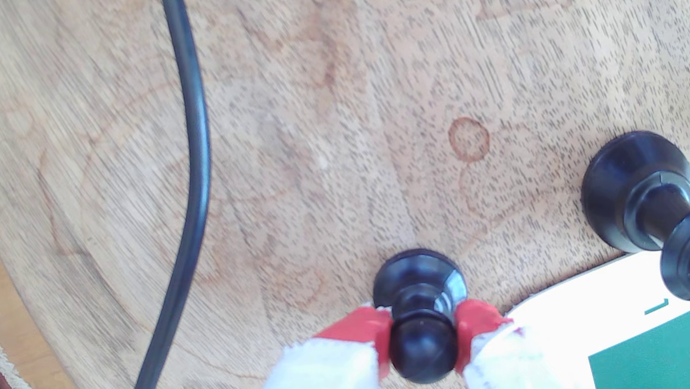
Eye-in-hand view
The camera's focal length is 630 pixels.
Please tell me the depth of the black pawn at (418, 278) as seen from the camera. [centimetres]
Answer: 11.7 centimeters
What's the depth of point (144, 320) in this frame (centimetres)?
Answer: 13.3 centimeters
Please determine how far apart point (3, 260) and the chess mat at (569, 325) are. [centimetres]
Answer: 13.6 centimeters
Calculate the distance from the black pawn at (418, 278) to point (144, 320). [centimetres]
Answer: 6.4 centimeters
Estimate the camera's range to point (3, 260). [centimetres]
Answer: 13.2 centimeters
Find the distance between point (87, 228) and point (370, 240). [centimetres]
Answer: 6.3 centimeters
How far is the chess mat at (569, 325) from where the picture was taken (centimetres)?
Answer: 12.4 centimeters
Roughly how far is point (626, 382) from point (136, 225) in the actual scene (centimetres)?
Answer: 11.7 centimeters
